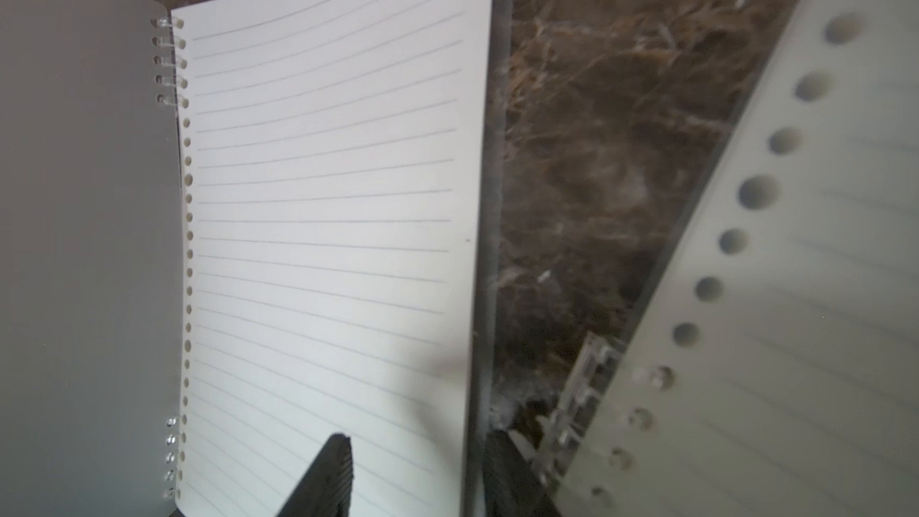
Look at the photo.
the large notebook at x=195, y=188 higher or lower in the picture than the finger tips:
higher
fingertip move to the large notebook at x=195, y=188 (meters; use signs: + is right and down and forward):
-0.124, -0.027, +0.126
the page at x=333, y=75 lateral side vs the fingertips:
left
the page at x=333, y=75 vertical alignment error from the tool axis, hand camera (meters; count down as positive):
-0.081
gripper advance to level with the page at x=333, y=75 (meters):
0.092
